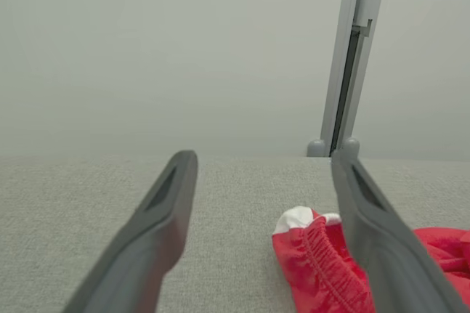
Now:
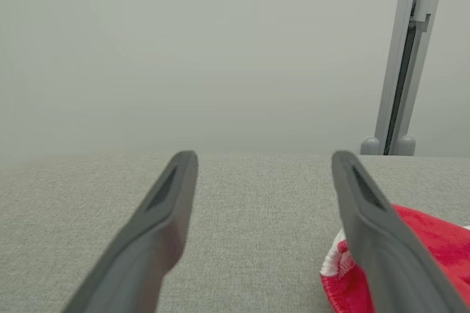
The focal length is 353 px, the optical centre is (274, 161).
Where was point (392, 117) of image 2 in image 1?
[338, 119]
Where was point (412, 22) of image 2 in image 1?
[356, 27]
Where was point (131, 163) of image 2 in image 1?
[55, 167]
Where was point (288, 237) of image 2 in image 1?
[214, 243]
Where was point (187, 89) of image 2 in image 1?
[128, 89]
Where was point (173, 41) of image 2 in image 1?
[111, 38]
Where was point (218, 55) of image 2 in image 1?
[160, 54]
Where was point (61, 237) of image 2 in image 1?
out of view
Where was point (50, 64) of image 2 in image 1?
out of view
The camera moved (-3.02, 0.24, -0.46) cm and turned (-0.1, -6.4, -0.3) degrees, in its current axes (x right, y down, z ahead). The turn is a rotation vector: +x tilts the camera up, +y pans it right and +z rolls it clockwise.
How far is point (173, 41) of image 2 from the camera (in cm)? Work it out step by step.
In image 1: (111, 38)
Lens distortion: small
Corrected for the turn = (111, 38) rotated by (0.1, 6.4, 0.3) degrees = (157, 42)
Shift in x = 157 − 173 = -16 px
Pixels from centre = 157 − 274 = -117 px
Depth = (focal length × move right − pixels from centre × move ahead) ÷ shift = (353 × (-3.02) − (-117) × (-0.46)) ÷ (-16) = (-1066.06 − 53.82) ÷ (-16) = -1119.88 ÷ (-16) = 70.0 cm
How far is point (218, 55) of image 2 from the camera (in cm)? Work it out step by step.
In image 1: (160, 54)
Lens distortion: small
Corrected for the turn = (160, 54) rotated by (0.1, 6.4, 0.3) degrees = (203, 56)
Shift in x = 203 − 218 = -15 px
Pixels from centre = 203 − 274 = -71 px
Depth = (focal length × move right − pixels from centre × move ahead) ÷ shift = (353 × (-3.02) − (-71) × (-0.46)) ÷ (-15) = (-1066.06 − 32.66) ÷ (-15) = -1098.72 ÷ (-15) = 73.2 cm
